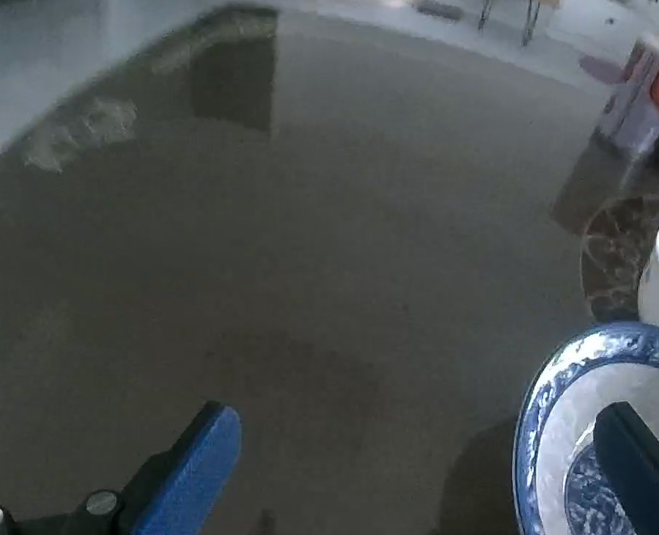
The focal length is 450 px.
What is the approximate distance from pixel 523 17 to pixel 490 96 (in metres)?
2.48

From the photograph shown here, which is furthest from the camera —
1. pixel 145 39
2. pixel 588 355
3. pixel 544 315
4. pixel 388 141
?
pixel 145 39

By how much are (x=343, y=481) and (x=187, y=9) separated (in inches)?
105.41

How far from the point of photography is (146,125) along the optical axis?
0.34m

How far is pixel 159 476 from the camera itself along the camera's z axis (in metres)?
0.08

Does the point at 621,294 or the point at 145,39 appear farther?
the point at 145,39

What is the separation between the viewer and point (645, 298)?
0.706ft

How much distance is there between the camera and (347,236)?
272 millimetres

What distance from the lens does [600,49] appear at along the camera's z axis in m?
2.19

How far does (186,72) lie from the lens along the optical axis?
1.345 feet

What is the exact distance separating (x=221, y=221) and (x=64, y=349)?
122mm

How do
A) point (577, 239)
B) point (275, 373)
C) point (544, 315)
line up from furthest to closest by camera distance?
point (577, 239), point (544, 315), point (275, 373)

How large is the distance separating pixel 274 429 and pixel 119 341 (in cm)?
9.4

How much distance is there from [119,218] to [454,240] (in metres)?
0.22

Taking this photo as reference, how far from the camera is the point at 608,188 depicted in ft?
1.11

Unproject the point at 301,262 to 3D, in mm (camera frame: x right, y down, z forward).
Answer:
(-16, -3, 256)

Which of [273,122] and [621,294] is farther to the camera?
[273,122]

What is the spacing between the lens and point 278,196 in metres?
0.29

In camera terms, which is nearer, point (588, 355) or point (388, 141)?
point (588, 355)

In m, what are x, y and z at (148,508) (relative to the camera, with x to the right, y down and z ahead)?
(-0.035, 0.043, 0.069)

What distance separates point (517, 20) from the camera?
7.517 ft

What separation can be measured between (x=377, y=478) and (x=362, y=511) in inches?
0.65

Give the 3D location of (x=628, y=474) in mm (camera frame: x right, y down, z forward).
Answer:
(63, 46, 75)
